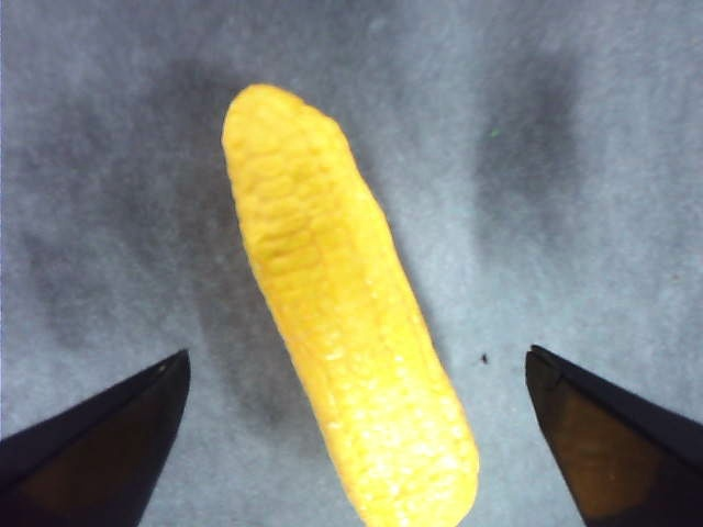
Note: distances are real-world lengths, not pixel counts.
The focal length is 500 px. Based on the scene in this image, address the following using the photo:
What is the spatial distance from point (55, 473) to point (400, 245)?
113mm

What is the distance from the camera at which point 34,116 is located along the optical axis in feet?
0.480

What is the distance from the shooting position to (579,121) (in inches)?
6.54

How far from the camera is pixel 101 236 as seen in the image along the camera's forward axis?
154mm

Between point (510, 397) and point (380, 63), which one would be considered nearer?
point (380, 63)

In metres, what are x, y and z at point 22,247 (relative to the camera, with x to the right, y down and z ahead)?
(-0.102, -0.005, 0.152)

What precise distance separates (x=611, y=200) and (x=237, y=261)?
12.8 cm

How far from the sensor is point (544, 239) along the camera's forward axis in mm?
172

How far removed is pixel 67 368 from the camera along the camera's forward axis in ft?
0.524

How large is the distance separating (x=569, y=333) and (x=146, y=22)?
170 mm

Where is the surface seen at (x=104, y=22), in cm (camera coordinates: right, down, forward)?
(-7.3, -7.0, 14.4)

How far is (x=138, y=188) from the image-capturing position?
15.3 cm

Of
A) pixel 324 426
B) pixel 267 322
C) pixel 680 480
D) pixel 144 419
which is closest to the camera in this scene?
pixel 680 480

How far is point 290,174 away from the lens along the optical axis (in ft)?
0.416

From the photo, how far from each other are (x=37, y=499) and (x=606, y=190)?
0.575 ft

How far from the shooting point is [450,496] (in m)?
0.141

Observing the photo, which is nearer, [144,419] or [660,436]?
[660,436]

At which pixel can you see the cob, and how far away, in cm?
[348,318], 13.1 cm
